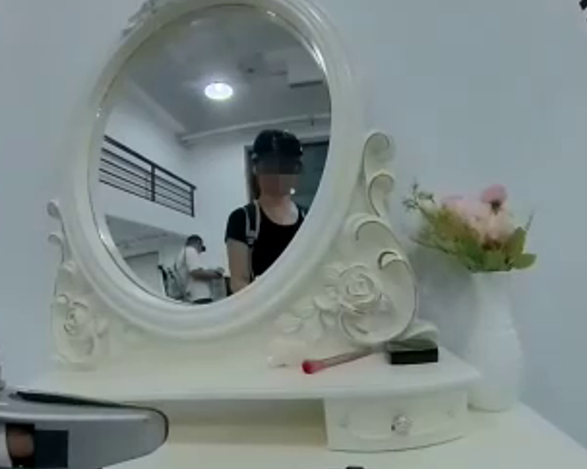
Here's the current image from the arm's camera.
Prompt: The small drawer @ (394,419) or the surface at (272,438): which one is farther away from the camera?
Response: Comparing the surface at (272,438) and the small drawer @ (394,419), the more distant object is the surface at (272,438).

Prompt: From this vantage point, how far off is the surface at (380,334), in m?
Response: In camera coordinates, the surface at (380,334) has a depth of 0.385 meters.

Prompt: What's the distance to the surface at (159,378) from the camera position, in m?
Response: The surface at (159,378) appears at a camera distance of 0.378 meters.

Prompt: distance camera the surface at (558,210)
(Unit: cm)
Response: The camera is separated from the surface at (558,210) by 41.9 centimeters.

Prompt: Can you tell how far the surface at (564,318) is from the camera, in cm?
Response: The camera sees the surface at (564,318) at a depth of 38.4 centimeters.

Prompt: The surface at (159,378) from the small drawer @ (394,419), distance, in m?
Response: The surface at (159,378) and the small drawer @ (394,419) sit about 0.329 meters from each other.

